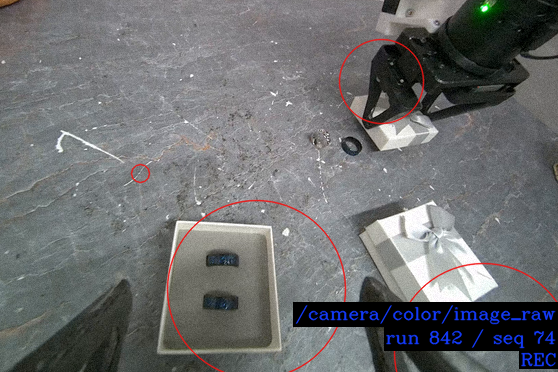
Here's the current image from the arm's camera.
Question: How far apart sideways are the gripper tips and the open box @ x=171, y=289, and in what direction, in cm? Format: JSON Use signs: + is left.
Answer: {"left_cm": 5.5}

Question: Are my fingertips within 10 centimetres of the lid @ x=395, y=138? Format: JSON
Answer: {"answer": false}

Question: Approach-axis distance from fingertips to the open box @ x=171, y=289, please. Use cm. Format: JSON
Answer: {"answer_cm": 5.1}

